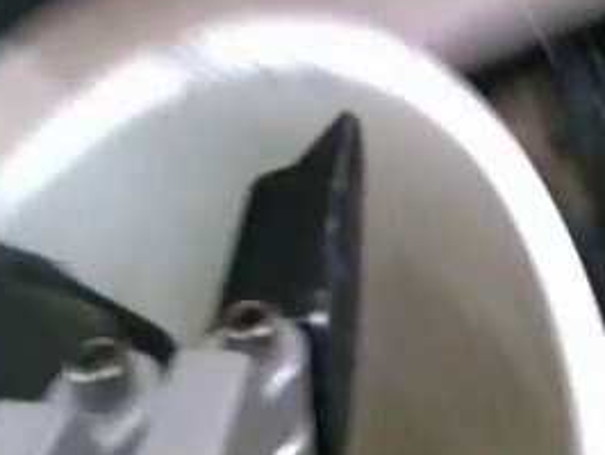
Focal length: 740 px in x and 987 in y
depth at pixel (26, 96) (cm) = 53.4
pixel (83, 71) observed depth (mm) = 525
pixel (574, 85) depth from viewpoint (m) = 0.501
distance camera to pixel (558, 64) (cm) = 51.3
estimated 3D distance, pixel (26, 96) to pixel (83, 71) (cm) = 4.3
